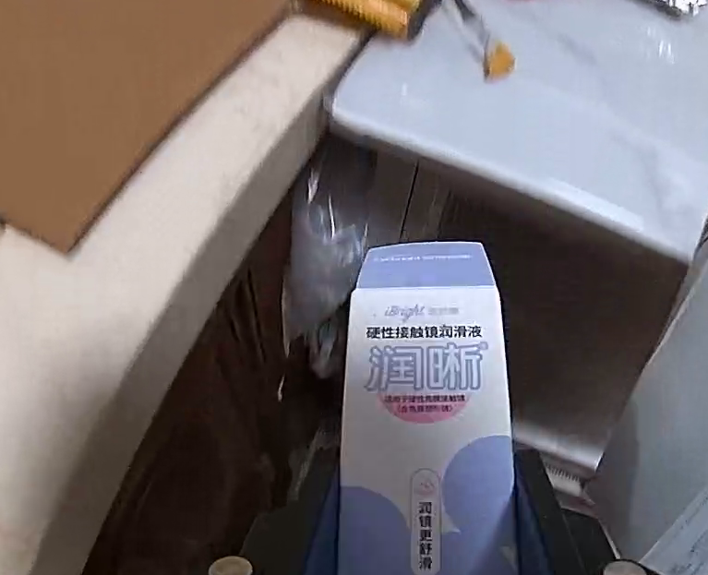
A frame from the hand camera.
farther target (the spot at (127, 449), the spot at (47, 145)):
the spot at (47, 145)
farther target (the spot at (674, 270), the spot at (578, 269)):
the spot at (578, 269)
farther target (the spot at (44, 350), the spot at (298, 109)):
the spot at (298, 109)
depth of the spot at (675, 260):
22.2 cm
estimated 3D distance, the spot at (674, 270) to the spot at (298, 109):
18.1 cm
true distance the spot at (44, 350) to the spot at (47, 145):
9.4 cm
